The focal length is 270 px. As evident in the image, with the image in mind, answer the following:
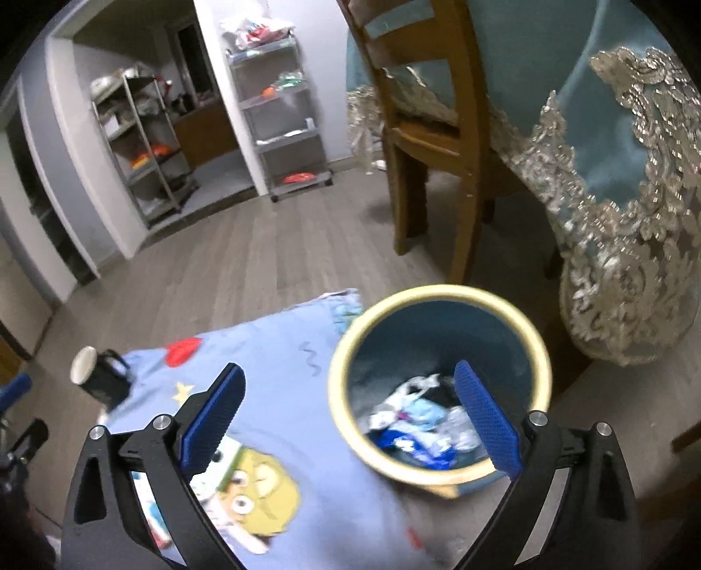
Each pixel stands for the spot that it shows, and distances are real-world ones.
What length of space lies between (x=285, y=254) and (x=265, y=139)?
702 millimetres

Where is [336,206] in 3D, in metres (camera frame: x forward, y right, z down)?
(1.164, -0.069, -0.370)

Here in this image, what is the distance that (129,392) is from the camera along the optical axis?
0.356 meters

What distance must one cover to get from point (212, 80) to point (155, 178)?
1.890 m

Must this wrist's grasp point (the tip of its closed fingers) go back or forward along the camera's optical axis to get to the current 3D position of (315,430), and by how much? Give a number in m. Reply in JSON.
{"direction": "forward", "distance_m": 0.153}

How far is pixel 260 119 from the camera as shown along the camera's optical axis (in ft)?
3.768

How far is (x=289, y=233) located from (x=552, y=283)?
3.240 feet

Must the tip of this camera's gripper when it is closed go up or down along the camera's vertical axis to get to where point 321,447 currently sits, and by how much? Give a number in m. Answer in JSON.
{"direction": "down", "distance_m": 0.141}

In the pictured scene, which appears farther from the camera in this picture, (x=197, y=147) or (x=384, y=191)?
(x=197, y=147)

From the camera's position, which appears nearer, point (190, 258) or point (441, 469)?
point (441, 469)

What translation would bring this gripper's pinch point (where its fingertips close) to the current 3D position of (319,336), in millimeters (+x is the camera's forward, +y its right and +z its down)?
(249, -47, 31)

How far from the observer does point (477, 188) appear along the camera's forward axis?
14.57 inches

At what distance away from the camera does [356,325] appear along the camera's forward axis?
0.348m

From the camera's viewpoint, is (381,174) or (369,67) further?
(381,174)

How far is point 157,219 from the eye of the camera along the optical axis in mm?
1812

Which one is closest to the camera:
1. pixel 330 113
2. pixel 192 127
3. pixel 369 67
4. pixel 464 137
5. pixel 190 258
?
pixel 464 137

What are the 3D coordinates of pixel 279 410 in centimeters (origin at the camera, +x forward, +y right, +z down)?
(30.9, -9.2, 15.3)

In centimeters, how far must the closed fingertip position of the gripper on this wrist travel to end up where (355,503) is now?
20.0

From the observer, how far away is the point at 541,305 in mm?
598

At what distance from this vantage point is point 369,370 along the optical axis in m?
0.384

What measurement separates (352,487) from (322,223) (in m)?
0.994

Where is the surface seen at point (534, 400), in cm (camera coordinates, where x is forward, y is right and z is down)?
(22.8, 20.1, 12.2)

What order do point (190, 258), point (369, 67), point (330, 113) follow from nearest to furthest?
point (369, 67) < point (190, 258) < point (330, 113)

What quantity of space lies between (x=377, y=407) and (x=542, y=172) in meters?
0.429

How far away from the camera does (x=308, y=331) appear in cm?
38.8

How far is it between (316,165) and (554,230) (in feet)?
4.432

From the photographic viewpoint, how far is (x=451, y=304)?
364 millimetres
